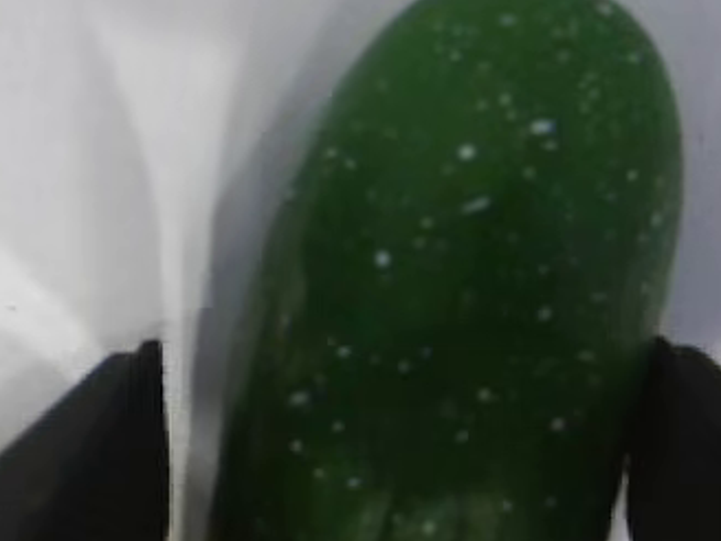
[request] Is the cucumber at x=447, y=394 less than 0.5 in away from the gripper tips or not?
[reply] No
